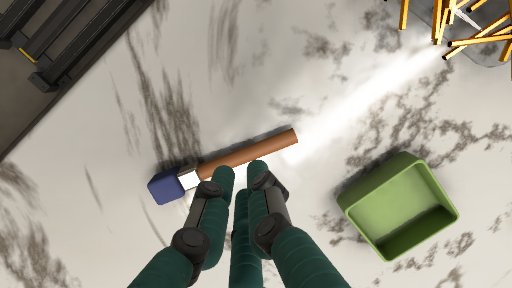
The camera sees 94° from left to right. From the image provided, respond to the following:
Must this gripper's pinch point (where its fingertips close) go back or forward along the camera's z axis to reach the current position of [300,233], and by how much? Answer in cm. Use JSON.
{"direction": "back", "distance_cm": 8.2}

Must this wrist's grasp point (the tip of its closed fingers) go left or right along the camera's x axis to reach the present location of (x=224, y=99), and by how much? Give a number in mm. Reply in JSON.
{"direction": "left", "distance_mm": 20}

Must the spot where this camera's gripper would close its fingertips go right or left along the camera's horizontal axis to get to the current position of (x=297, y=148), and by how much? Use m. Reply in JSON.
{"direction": "right", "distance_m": 0.052}

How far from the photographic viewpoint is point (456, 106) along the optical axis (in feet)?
0.774

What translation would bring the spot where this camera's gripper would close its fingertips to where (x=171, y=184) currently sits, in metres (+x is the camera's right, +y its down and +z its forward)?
(-0.069, 0.008, 0.058)

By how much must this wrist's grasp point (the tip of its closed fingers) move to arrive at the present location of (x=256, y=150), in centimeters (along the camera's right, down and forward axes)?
(1.0, -2.4, 6.0)

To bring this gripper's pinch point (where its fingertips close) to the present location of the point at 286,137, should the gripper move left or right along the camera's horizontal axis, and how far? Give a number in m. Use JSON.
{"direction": "right", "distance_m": 0.038}

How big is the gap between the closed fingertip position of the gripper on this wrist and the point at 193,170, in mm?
77

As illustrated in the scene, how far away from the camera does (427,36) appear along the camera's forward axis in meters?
0.215

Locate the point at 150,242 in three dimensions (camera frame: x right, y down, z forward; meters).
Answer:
(-0.120, 0.112, 0.273)

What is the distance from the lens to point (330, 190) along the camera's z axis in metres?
0.260

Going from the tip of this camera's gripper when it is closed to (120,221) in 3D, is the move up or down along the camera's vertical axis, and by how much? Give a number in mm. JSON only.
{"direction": "down", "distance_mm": 55}

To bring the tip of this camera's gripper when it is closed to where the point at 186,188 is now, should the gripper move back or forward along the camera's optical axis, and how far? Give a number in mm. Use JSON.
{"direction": "forward", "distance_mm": 64}

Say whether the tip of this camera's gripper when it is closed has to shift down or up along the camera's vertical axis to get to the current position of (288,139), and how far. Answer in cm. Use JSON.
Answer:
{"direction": "up", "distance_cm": 3.4}

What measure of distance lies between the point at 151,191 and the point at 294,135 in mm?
143

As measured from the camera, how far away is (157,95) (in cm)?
22.2

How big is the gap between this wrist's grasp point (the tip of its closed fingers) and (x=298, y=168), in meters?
0.102

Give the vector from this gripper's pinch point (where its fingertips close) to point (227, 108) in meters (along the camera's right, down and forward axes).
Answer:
(-0.018, -0.064, 0.064)
